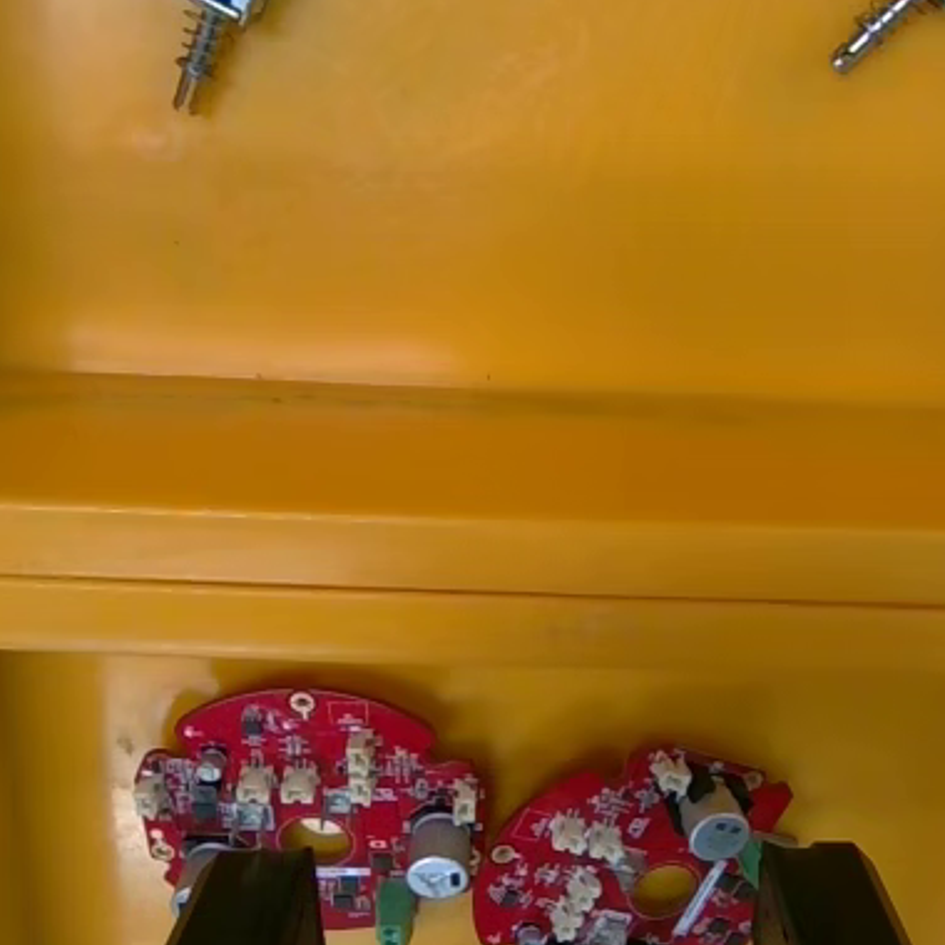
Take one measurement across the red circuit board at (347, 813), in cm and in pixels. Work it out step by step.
Actual size ≈ 9.1 cm
Endpoints: (147, 755), (482, 852)
Size in pixels = √((482 - 147)² + (852 - 755)²) = 349 px
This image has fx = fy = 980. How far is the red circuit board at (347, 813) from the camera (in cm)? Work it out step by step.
Depth = focal length × actual size / size in pixels = 980 × 9.1 / 349 = 25.6 cm
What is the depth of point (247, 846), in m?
0.265
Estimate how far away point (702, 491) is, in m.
0.192
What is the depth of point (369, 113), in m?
0.216
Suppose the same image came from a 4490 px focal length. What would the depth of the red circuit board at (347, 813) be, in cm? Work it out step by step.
Depth = focal length × actual size / size in pixels = 4490 × 9.1 / 349 = 117.1 cm
